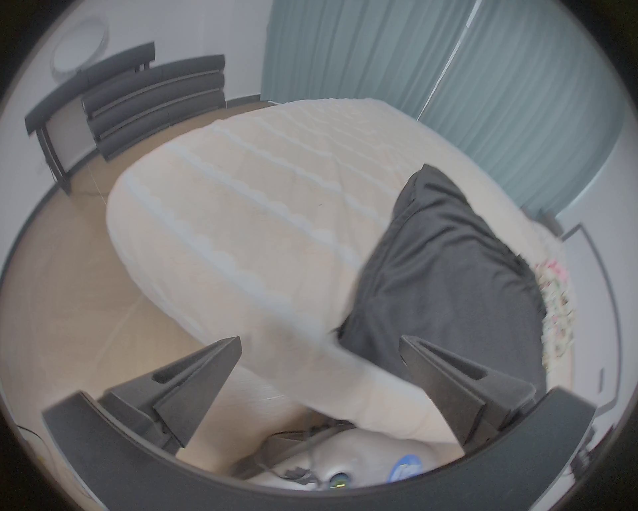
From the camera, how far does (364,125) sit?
413 millimetres

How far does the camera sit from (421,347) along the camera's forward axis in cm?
7.4

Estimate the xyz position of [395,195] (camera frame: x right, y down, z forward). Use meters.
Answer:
(0.122, -0.095, 0.250)

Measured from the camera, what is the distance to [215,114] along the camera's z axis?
116.6 cm

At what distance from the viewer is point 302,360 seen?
120 mm

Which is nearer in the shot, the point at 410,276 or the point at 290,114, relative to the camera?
the point at 410,276

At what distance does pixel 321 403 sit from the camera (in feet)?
0.404

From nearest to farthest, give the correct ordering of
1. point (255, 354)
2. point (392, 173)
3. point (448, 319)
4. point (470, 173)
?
point (255, 354), point (448, 319), point (392, 173), point (470, 173)

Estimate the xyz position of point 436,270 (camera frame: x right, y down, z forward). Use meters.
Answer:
(0.135, 0.017, 0.173)

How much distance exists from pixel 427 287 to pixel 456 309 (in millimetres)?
52

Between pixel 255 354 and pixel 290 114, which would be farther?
pixel 290 114

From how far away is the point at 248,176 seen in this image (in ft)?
0.622

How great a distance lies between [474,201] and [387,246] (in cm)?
45.7

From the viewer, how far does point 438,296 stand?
15.9 cm

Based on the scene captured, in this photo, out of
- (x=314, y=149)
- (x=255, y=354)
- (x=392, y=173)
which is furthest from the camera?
(x=392, y=173)

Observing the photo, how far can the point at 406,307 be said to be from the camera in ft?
0.487

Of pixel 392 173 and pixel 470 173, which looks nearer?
pixel 392 173

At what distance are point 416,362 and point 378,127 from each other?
596mm

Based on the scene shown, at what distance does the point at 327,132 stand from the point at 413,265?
1.035ft

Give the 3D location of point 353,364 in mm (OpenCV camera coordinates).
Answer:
(28, 87, 123)

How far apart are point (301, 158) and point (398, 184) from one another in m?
0.170

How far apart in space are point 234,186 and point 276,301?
0.138 meters

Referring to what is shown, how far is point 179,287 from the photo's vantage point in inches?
4.98
